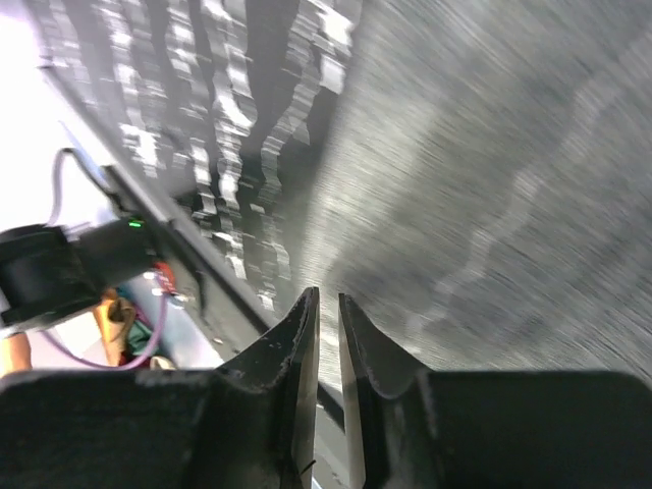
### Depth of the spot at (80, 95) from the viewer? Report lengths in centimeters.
40.9 cm

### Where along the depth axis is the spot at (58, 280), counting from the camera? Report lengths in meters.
0.336 m

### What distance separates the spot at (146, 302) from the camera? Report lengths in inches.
24.6 in

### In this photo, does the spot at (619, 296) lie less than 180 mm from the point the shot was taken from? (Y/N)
Y

